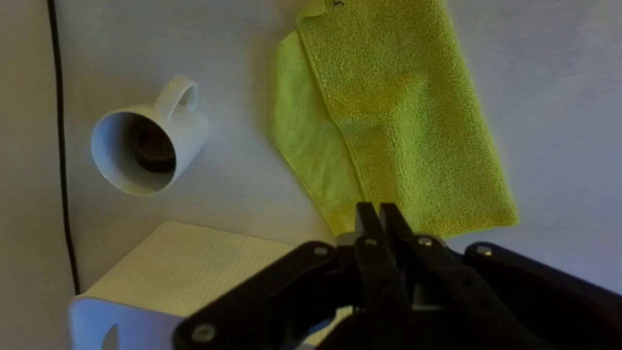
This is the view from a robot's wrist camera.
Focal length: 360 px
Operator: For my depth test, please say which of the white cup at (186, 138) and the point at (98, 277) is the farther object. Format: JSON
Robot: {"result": "point at (98, 277)"}
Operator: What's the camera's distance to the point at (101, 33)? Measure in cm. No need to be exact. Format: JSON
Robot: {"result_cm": 39}
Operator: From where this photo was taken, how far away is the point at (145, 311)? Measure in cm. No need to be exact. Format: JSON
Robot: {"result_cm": 31}
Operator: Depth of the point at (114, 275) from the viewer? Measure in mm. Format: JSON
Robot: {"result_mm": 343}
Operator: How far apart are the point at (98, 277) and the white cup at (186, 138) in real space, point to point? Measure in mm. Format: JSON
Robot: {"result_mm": 325}
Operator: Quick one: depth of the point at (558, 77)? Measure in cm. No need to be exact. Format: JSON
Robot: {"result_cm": 36}
